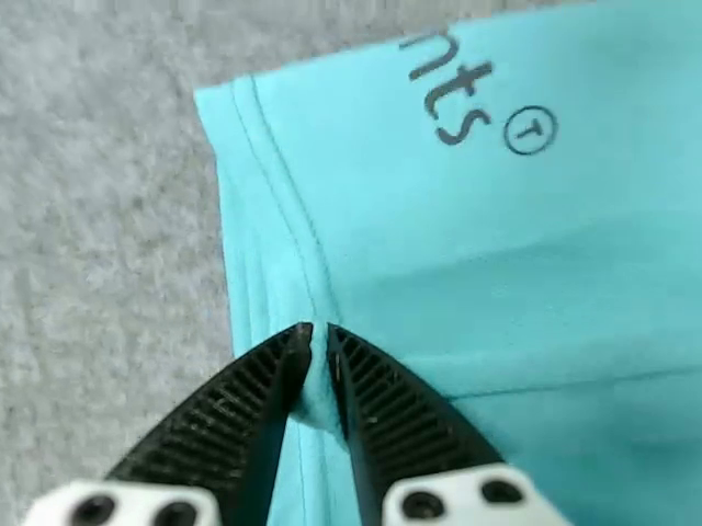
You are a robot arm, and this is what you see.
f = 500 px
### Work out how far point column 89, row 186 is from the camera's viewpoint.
approx. 167 mm

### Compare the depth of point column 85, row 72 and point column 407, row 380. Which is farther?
point column 85, row 72

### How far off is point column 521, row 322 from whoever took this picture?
approx. 136 mm

